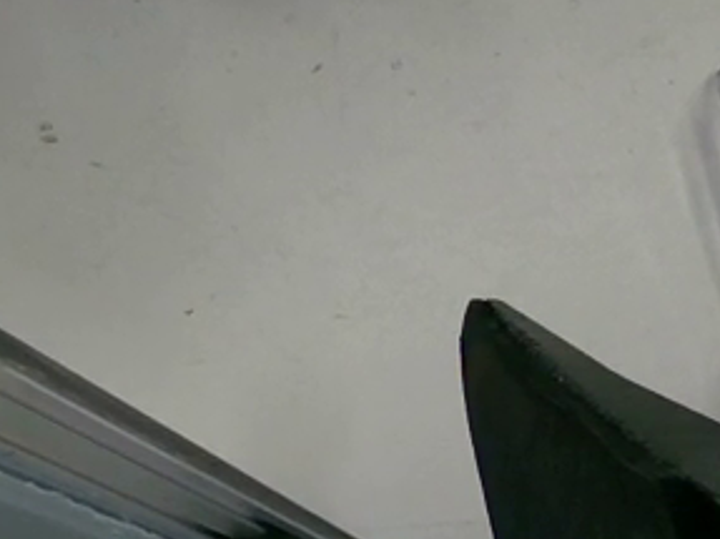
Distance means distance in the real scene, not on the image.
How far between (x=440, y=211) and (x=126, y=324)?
0.431 ft

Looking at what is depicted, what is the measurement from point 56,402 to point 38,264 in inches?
4.16

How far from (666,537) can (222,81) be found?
22.8 centimetres

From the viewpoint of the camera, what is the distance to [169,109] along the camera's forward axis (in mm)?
290

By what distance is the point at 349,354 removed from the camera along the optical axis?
448 mm

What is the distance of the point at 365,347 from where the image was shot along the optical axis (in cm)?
44.4

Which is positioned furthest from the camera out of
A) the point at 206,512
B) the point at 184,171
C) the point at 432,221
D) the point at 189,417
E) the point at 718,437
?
the point at 206,512

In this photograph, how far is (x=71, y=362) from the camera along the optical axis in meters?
0.40

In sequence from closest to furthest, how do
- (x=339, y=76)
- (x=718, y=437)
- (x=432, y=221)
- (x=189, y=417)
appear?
1. (x=718, y=437)
2. (x=339, y=76)
3. (x=432, y=221)
4. (x=189, y=417)

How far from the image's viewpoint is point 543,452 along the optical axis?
11.2 cm

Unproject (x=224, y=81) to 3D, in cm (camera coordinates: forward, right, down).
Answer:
(28.6, -4.0, -5.6)

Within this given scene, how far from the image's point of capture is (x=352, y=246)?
1.230ft

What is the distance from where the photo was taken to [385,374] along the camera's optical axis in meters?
0.47

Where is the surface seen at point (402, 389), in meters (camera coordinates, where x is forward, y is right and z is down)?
(0.489, 0.020, 0.058)

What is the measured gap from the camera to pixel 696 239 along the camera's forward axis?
42.1 centimetres

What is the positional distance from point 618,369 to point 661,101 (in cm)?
21.0

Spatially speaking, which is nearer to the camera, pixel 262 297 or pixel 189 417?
pixel 262 297

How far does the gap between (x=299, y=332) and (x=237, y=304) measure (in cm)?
4.0

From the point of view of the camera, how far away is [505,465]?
12.8 centimetres

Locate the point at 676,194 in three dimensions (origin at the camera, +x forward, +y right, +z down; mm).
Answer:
(390, 120, -29)

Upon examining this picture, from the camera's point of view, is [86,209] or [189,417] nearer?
[86,209]

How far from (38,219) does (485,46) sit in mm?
156

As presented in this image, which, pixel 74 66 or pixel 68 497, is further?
pixel 68 497
